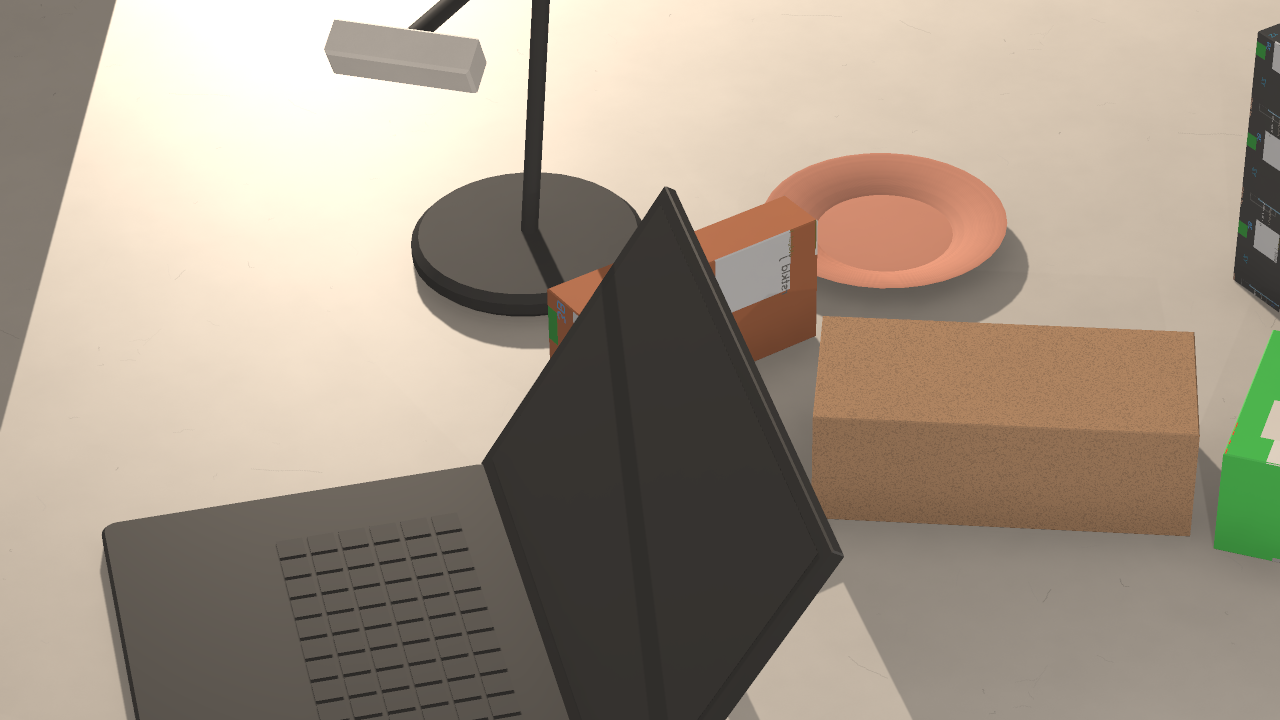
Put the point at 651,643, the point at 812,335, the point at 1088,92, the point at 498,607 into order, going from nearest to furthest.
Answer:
the point at 651,643, the point at 498,607, the point at 812,335, the point at 1088,92

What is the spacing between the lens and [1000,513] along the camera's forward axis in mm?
2099

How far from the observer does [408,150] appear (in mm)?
2464

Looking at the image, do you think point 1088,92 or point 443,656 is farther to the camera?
point 1088,92

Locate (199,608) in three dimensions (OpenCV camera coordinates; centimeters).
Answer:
(-25.9, 14.6, 203.8)

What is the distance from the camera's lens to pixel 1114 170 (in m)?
2.427

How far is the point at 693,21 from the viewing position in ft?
8.541

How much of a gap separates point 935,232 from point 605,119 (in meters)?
0.276

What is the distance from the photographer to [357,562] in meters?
2.069

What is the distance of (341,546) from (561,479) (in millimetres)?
142

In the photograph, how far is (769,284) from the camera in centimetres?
222.1

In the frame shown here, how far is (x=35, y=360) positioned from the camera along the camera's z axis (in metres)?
2.264

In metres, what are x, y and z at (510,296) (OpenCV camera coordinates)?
(-0.085, -0.042, 2.285)

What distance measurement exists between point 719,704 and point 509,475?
1.079 feet

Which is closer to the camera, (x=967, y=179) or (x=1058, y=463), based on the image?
(x=1058, y=463)

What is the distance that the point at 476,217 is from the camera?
2.360 meters

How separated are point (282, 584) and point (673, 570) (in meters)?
0.273
